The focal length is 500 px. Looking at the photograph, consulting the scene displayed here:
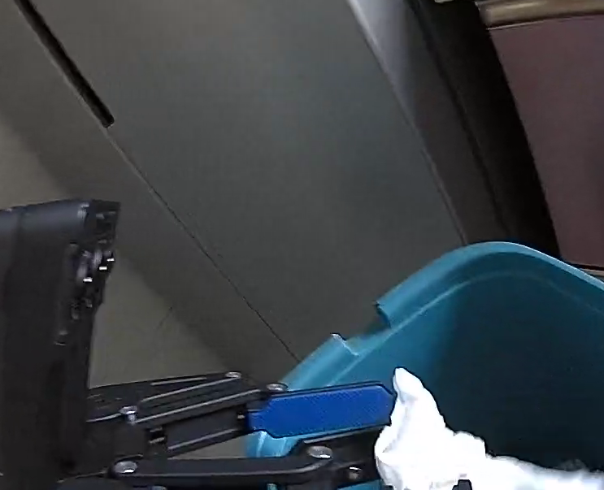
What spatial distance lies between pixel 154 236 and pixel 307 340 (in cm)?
37.1

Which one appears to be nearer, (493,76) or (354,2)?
(354,2)

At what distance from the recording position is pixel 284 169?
0.588 m

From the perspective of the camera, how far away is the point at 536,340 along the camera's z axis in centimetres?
27.1

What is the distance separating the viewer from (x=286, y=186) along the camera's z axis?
610 mm

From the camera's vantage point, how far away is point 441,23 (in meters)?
0.445

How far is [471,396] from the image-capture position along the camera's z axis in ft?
1.070

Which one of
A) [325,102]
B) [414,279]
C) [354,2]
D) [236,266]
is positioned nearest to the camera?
[414,279]

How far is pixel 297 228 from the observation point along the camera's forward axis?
2.183 ft

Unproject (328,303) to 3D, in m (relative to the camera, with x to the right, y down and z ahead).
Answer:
(0.041, 0.090, 0.763)

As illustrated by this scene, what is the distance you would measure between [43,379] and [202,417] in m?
0.074

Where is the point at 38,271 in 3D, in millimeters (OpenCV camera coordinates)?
(-70, 2, 120)

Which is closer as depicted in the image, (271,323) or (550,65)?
(550,65)

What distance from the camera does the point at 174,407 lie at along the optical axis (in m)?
0.175

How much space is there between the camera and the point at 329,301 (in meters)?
0.758

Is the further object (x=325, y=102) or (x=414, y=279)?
(x=325, y=102)

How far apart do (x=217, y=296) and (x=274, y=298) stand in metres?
0.198

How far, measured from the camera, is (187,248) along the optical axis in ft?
3.037

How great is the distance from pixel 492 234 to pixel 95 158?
0.692m

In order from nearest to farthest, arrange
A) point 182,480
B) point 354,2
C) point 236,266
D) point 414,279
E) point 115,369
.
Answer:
point 182,480 → point 414,279 → point 354,2 → point 236,266 → point 115,369

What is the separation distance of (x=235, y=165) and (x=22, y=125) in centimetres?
62.7

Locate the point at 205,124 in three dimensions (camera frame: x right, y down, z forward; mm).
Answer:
(-124, -154, 610)

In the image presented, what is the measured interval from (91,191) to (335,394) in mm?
950
